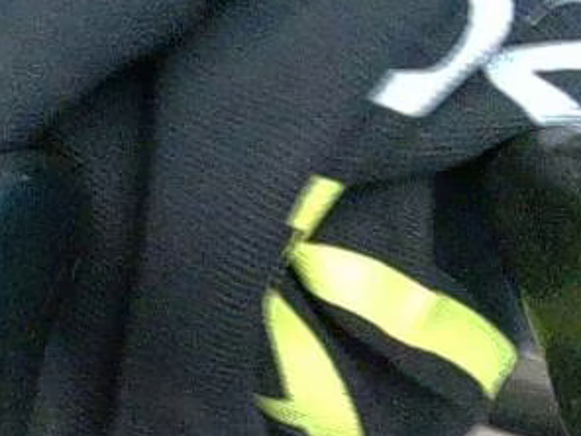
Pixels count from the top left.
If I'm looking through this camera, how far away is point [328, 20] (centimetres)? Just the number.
8.8
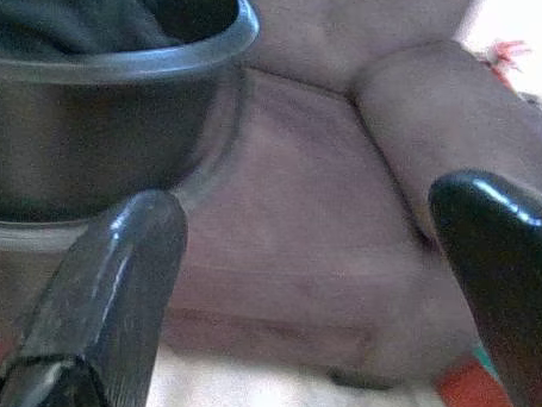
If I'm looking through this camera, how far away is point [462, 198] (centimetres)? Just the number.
9.5
